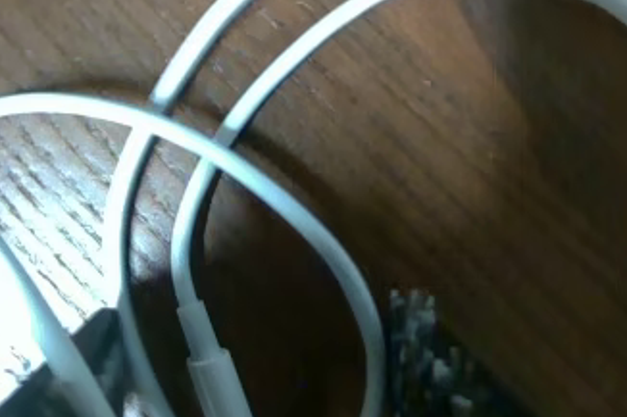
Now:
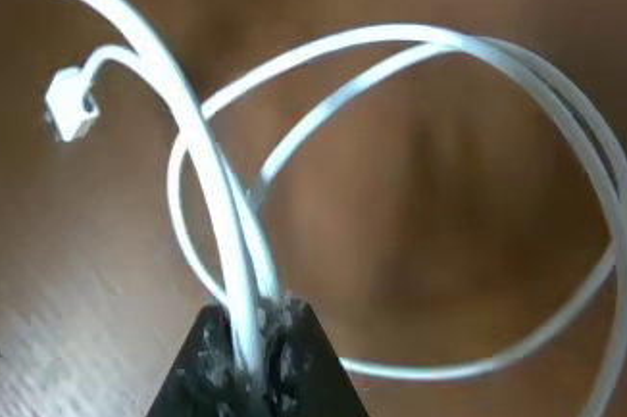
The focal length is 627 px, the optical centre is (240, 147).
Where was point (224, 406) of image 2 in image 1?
on the gripper
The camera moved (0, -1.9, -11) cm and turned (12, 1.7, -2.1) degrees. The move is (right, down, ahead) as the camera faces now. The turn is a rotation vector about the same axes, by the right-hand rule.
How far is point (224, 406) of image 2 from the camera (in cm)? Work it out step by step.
Match in image 1: it moves with the camera, so can't triangulate
Depth ≈ 7.1 cm
